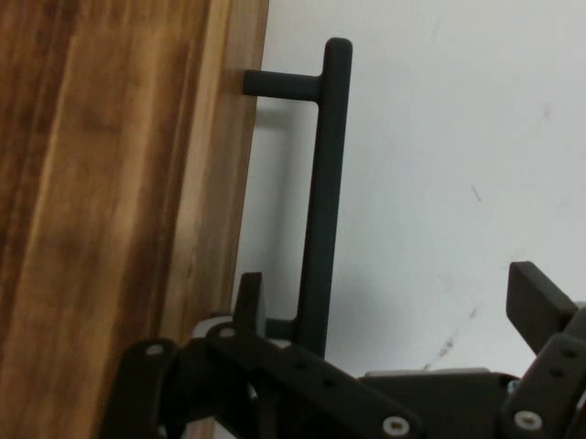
<question>Is it the point at 262,264 or the point at 139,62 that's farther from the camera?
[A] the point at 262,264
[B] the point at 139,62</question>
<answer>[A]</answer>
<question>I want to know how far the point at 385,305 is from the camera.
[A] 32.0 cm
[B] 21.7 cm</question>
<answer>[A]</answer>
<question>Find the distance between the point at 146,16 and the camera.
[A] 22.2 cm
[B] 46.6 cm</question>
<answer>[A]</answer>
<question>Of the point at 60,310 and the point at 273,310, which sits deeper in the scene?
[A] the point at 273,310
[B] the point at 60,310</question>
<answer>[A]</answer>
<question>Give the depth of the point at 2,120 relative to the camera.
[A] 9.8 cm
[B] 21.5 cm</question>
<answer>[B]</answer>
<question>Let me check the distance from the point at 262,264 to the point at 273,310.
[A] 1.4 cm
[B] 2.8 cm</question>
<answer>[B]</answer>
